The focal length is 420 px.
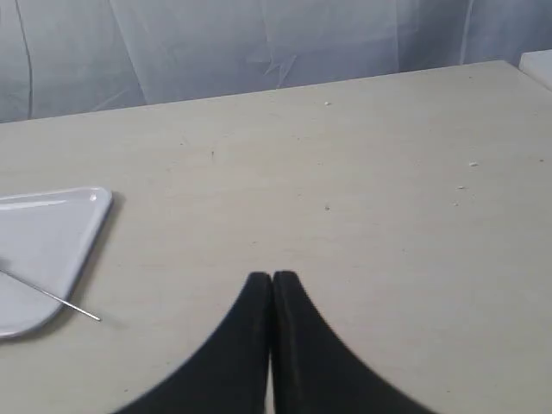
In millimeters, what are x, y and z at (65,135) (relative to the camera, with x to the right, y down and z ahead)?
(-300, -76, 615)

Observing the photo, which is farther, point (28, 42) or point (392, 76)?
point (28, 42)

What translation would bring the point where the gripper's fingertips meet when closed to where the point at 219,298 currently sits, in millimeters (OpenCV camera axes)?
(-43, 55, 216)

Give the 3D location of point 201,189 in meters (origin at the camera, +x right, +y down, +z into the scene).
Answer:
(-0.080, 0.000, 0.465)

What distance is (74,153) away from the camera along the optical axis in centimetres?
57.0

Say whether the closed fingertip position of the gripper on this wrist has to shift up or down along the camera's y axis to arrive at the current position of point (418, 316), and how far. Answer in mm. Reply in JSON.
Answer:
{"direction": "down", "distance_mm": 59}

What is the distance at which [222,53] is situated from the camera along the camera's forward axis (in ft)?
2.450

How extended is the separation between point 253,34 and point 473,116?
1.272 ft

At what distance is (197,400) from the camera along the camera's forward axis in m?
0.061

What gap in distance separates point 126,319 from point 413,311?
0.216 metres

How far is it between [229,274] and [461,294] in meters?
0.179

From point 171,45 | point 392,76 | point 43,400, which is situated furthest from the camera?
point 171,45

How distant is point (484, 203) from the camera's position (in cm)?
39.2

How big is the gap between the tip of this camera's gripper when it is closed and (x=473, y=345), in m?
0.219

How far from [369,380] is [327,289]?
269 millimetres

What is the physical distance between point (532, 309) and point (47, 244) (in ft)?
1.362

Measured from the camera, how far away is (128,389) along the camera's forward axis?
0.932ft

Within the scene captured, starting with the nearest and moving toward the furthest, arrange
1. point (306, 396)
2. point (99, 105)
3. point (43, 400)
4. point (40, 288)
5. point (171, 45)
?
point (306, 396) → point (43, 400) → point (40, 288) → point (171, 45) → point (99, 105)

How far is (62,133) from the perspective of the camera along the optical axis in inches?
24.62

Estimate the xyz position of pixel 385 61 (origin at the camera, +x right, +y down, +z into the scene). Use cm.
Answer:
(19.5, -22.5, 75.4)

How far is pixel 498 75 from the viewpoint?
61.1 cm

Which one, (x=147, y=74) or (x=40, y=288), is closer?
(x=40, y=288)

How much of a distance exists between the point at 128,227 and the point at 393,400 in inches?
15.69

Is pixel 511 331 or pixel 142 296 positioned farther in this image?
pixel 142 296

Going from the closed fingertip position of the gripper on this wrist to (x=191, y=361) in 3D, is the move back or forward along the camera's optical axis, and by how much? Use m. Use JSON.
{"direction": "back", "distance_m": 0.047}

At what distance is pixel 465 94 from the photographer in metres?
0.573

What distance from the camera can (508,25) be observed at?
28.37 inches
